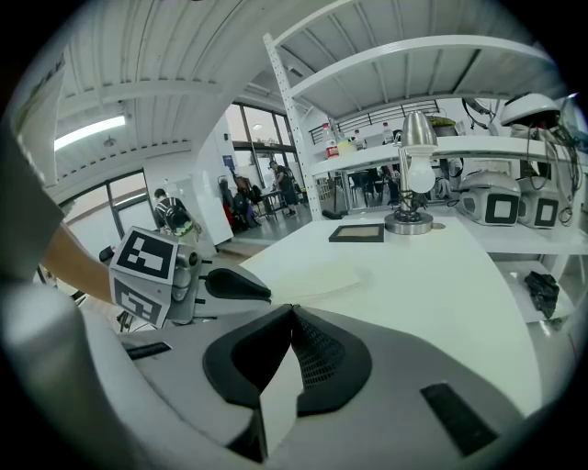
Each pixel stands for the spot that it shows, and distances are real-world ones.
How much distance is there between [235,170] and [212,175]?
2.227 ft

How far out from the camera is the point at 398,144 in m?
0.283

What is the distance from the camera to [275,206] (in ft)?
14.176

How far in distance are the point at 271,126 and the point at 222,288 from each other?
593.9cm

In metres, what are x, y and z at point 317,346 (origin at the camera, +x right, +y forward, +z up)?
(0.013, 0.066, -0.063)

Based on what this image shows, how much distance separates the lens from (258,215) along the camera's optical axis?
3.939 metres

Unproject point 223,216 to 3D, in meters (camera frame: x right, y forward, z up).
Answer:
(-1.596, 2.903, 0.422)

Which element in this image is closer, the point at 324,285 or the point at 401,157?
the point at 324,285

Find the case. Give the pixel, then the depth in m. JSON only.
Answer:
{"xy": [316, 279], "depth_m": 0.238}

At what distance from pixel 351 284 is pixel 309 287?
70 millimetres

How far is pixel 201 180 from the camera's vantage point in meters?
2.688

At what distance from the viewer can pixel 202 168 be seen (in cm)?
280.3

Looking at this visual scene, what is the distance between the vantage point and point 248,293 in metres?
0.188

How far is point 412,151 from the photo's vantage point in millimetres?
153

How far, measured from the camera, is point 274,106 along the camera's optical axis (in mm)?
3999

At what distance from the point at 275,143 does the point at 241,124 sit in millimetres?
1383

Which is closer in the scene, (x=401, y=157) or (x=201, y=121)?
(x=401, y=157)

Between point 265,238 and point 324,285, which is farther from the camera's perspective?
point 265,238
